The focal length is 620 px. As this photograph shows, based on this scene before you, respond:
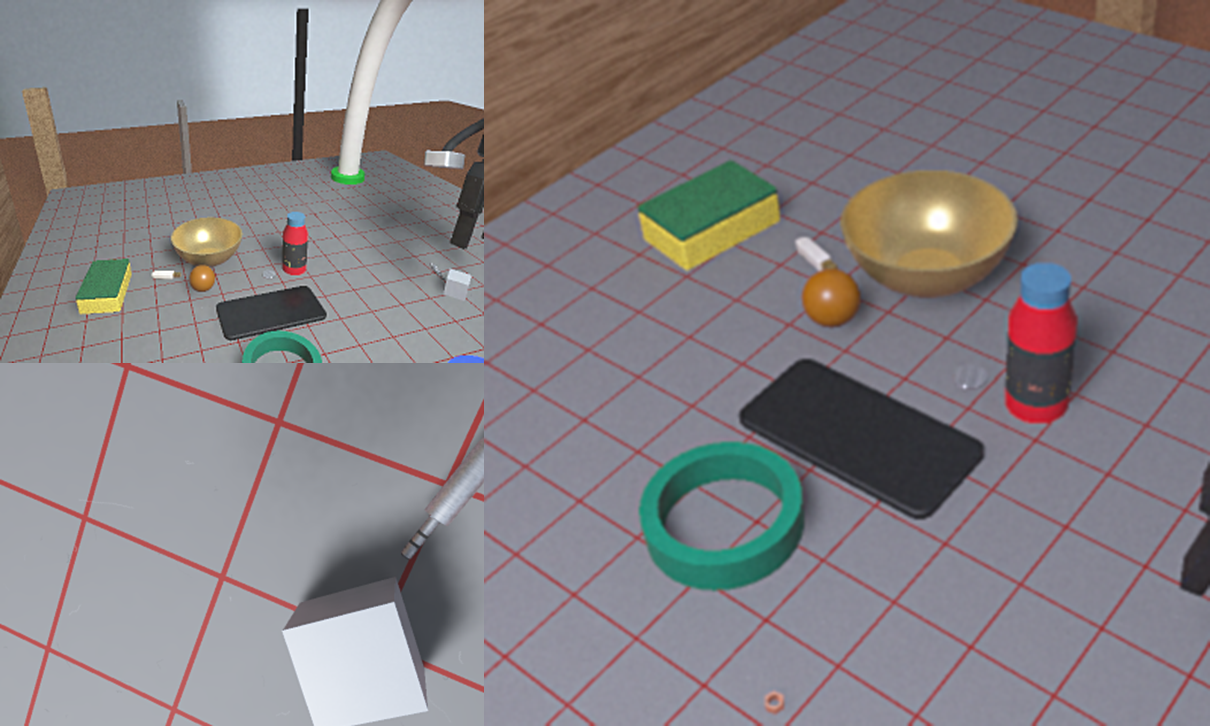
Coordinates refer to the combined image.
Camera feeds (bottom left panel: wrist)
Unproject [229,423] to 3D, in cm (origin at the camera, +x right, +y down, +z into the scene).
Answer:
(-0.4, -3.7, 19.4)

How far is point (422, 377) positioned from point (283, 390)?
0.039 metres

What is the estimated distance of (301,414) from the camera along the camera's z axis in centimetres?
18.8

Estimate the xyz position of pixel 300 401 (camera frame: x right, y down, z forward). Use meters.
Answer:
(0.017, -0.042, 0.188)

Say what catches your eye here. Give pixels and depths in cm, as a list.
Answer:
- plug (464,483): 17.3 cm
- block (356,656): 16.5 cm

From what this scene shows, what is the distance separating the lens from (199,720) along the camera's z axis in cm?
21.4

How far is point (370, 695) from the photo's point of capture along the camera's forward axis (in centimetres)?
16.6

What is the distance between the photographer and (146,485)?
20.4cm

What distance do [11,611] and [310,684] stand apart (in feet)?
0.389

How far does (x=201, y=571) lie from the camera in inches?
8.04

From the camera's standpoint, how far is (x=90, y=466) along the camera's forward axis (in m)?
0.208

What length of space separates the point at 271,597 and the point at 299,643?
3.4 cm

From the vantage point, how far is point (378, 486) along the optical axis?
0.186 meters

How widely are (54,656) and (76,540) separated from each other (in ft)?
0.148

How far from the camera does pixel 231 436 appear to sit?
19.4 cm
